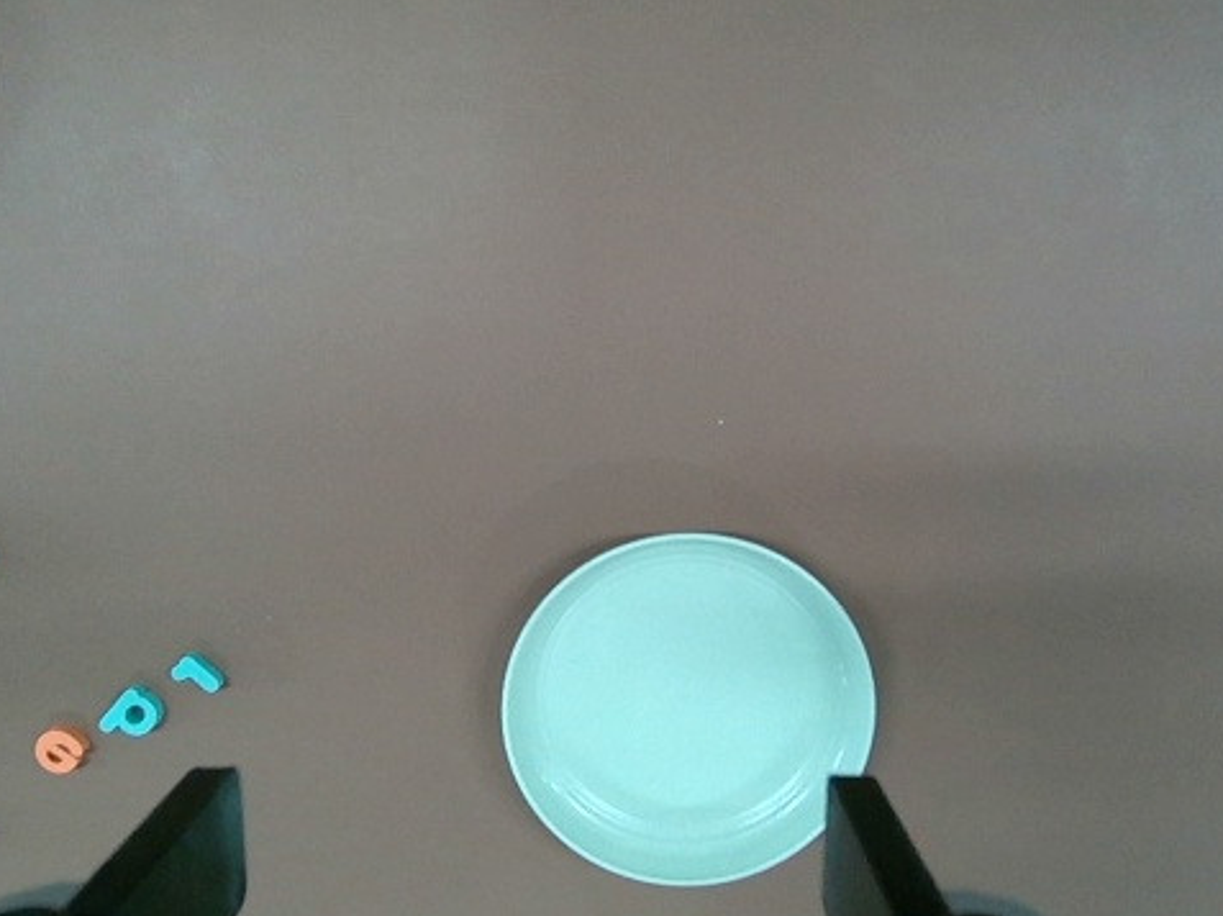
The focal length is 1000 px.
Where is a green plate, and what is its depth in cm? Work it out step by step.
Position in the image: (690, 686)
Edges: (588, 855), (784, 561)
Size in pixels = √((784 − 588)² + (855 − 561)²) = 353 px
True size ≈ 19.6 cm
Depth = focal length × true size ÷ size in pixels = 1000 × 19.6 ÷ 353 = 55.5 cm
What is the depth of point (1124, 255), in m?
0.510
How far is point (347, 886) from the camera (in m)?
0.571
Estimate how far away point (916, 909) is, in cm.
11.4
